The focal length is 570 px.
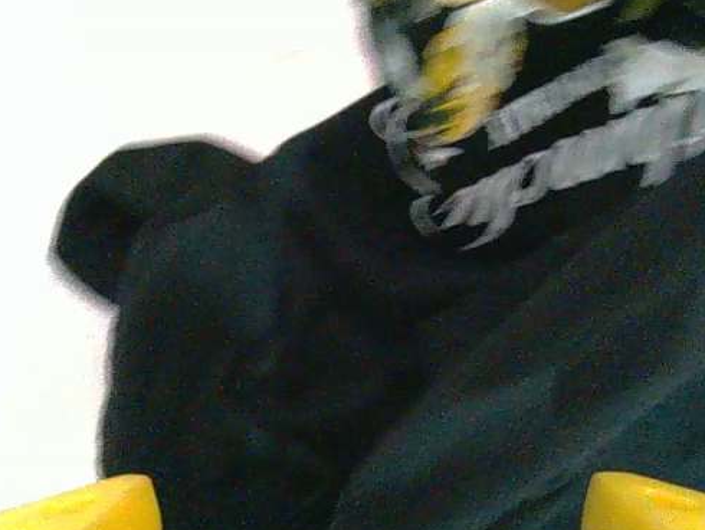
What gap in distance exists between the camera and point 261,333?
22.5cm

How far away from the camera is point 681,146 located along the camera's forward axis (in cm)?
18.5

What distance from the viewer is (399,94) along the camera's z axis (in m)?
0.182

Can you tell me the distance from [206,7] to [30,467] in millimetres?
261

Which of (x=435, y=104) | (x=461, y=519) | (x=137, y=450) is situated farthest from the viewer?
(x=137, y=450)

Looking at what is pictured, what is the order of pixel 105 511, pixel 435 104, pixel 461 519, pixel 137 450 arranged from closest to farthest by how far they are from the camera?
1. pixel 105 511
2. pixel 461 519
3. pixel 435 104
4. pixel 137 450

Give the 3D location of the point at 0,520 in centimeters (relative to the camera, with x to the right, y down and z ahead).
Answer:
(-4.7, 3.4, 7.4)

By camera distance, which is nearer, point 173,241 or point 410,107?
point 410,107

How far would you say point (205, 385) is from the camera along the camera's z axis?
218 millimetres

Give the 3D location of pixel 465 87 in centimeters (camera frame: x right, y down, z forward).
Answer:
(3.4, -5.4, 17.4)

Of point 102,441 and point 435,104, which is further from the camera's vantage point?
point 102,441

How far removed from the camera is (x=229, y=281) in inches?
8.57

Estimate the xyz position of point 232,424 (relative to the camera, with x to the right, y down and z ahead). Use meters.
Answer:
(-0.046, 0.061, 0.216)

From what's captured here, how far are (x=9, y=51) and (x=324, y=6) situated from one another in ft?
0.580

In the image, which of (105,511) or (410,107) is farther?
(410,107)

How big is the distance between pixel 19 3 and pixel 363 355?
0.286 metres

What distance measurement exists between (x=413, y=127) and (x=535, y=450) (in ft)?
0.354

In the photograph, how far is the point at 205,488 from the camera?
208mm

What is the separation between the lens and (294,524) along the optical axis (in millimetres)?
208

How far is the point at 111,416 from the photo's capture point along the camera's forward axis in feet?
0.690

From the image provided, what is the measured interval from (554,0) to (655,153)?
64 mm

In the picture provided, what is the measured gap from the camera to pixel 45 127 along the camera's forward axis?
0.970ft

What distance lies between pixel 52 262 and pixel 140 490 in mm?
211
